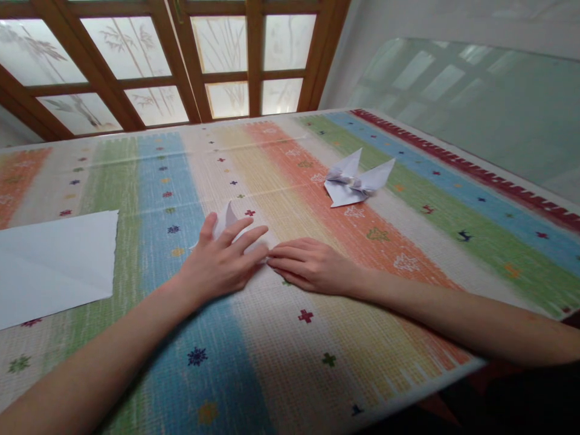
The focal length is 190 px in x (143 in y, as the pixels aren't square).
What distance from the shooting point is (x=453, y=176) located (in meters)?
0.54

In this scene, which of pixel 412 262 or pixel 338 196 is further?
pixel 338 196

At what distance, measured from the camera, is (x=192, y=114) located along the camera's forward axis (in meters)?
1.64

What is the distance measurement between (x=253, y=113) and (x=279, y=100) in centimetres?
28.2

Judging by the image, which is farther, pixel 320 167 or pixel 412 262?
pixel 320 167

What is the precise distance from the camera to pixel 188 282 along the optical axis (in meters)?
0.20

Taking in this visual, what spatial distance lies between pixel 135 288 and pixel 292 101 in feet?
7.77

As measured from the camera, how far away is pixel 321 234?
0.35 m

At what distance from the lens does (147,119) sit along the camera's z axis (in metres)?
1.51

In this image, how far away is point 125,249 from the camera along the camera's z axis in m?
0.27

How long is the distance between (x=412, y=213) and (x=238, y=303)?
395 mm

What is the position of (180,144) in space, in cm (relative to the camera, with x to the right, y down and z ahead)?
(-31.2, -27.6, 48.9)

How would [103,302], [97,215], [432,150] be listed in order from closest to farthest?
[103,302]
[97,215]
[432,150]

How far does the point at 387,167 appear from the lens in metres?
0.40

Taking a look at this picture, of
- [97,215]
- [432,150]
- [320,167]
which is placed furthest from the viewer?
[432,150]

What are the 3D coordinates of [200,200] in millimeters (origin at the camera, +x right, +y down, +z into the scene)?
(-187, -46, 364)

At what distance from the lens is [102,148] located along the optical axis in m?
0.44

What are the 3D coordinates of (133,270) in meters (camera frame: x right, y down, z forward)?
(-0.244, 0.111, 0.253)

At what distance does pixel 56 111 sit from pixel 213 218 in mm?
2288

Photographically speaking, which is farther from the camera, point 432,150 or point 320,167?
point 432,150

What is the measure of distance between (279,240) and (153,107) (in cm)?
207.1

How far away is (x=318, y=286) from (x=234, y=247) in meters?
0.13

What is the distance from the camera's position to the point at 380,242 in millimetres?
364
